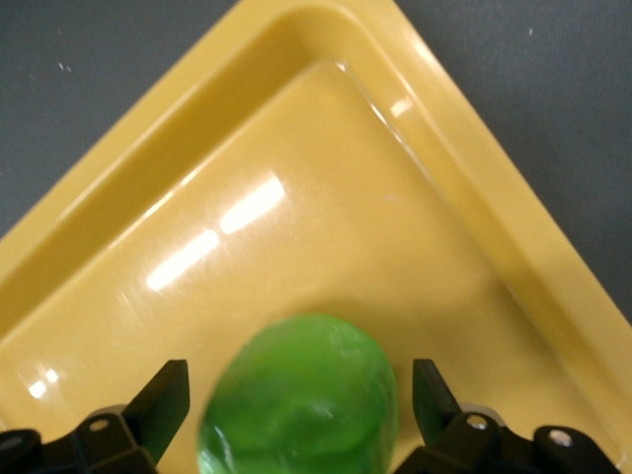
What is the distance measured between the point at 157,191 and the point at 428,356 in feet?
0.48

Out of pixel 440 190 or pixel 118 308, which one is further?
pixel 118 308

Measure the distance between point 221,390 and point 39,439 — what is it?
53 millimetres

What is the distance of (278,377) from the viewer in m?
0.13

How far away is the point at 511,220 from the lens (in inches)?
5.19

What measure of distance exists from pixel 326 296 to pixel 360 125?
0.251ft

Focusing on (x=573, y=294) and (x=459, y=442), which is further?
(x=573, y=294)

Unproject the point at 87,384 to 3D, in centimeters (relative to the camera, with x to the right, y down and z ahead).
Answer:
(-12.7, 8.1, 20.9)

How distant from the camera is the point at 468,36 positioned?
0.15 metres

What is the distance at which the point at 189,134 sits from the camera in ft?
0.54

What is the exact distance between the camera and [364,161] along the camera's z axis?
163 mm

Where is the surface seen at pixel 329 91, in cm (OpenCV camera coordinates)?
(0.5, -6.3, 16.3)

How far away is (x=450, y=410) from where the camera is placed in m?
0.11

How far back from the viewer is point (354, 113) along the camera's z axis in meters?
0.16

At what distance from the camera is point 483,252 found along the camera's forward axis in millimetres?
156

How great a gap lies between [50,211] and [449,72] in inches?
7.14

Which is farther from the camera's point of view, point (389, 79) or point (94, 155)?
point (94, 155)
